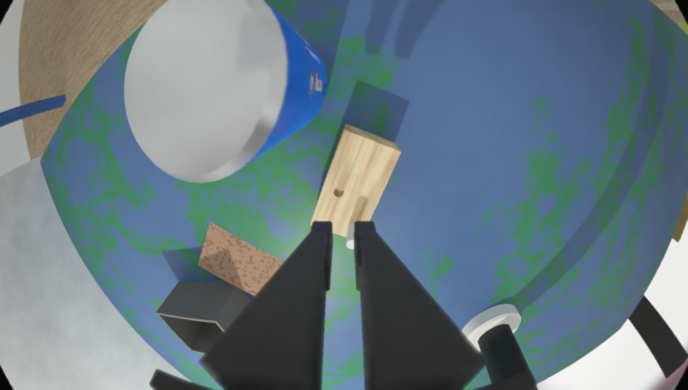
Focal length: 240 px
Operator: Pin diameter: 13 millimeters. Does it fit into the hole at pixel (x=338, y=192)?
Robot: No
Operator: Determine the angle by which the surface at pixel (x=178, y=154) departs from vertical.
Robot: 90°
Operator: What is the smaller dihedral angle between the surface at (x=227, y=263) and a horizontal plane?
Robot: 12°
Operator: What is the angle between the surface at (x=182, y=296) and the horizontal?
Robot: 90°
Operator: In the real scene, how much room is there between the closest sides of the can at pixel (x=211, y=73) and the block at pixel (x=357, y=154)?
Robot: 21 millimeters
